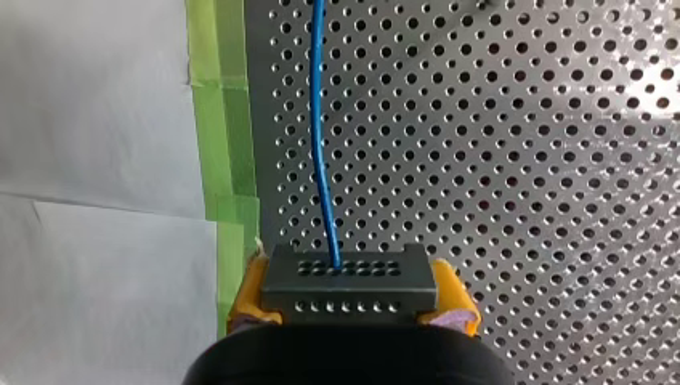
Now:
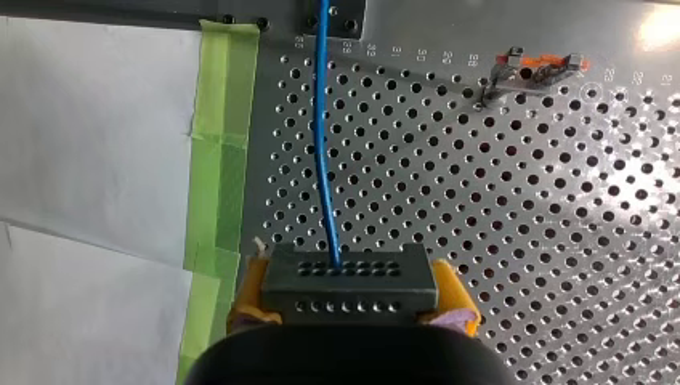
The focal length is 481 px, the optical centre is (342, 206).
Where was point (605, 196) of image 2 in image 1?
[627, 82]
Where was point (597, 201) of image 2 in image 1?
[619, 88]
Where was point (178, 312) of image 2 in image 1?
[208, 262]
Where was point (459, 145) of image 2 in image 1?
[466, 50]
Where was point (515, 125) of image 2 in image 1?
[523, 19]
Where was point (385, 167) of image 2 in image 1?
[391, 87]
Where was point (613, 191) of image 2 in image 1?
[636, 75]
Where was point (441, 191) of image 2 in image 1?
[453, 103]
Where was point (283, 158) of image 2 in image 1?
[285, 93]
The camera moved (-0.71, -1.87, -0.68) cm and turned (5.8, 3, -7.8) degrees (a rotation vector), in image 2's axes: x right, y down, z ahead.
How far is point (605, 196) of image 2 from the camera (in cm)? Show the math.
Same point in image 1: (627, 82)
Lens distortion: small
Without the rotation = (627, 82) rotated by (-5.8, -3, 7.8) degrees = (600, 171)
Shift in y = 171 - 196 = -25 px
Pixels from centre = 171 - 206 = -35 px
Depth = (focal length * move down - pixels from centre * move ahead) / shift = (481 * (-1.87) - (-35) * (-0.68)) / (-25) = (-899.47 - 23.8) / (-25) = -923.27 / (-25) = 36.9 cm
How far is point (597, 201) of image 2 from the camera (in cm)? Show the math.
Same point in image 1: (619, 88)
Lens distortion: small
Without the rotation = (619, 88) rotated by (-5.8, -3, 7.8) degrees = (592, 176)
Shift in y = 176 - 201 = -25 px
Pixels from centre = 176 - 206 = -30 px
Depth = (focal length * move down - pixels from centre * move ahead) / shift = (481 * (-1.87) - (-30) * (-0.68)) / (-25) = (-899.47 - 20.4) / (-25) = -919.87 / (-25) = 36.8 cm
